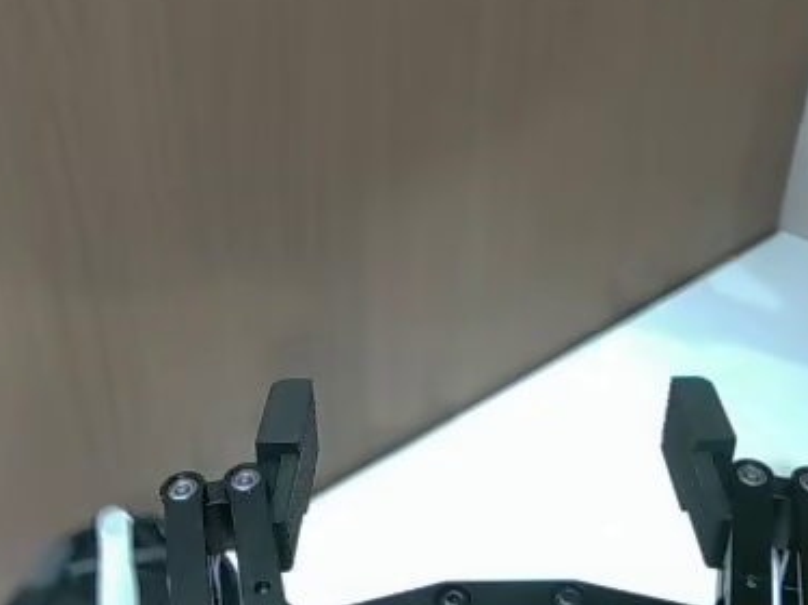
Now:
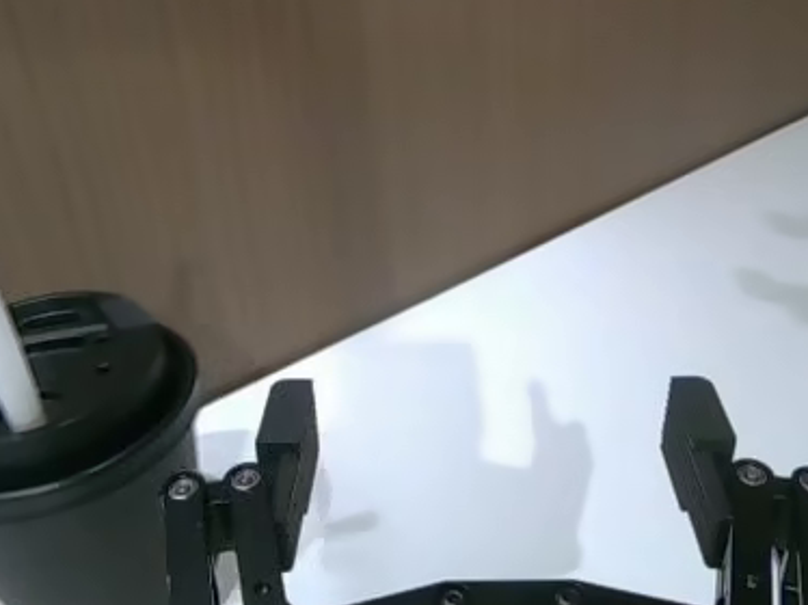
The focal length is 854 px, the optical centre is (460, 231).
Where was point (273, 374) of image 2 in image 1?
hidden
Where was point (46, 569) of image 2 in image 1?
out of view
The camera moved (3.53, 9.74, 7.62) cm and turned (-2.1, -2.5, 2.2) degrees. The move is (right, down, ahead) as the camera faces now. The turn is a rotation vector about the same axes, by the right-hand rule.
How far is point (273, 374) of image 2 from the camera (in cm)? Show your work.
Same point in image 1: hidden, so can't triangulate
Depth ≈ 43.1 cm
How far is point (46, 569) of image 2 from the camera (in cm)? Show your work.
Same point in image 1: out of view, so can't triangulate
Depth ≈ 23.5 cm
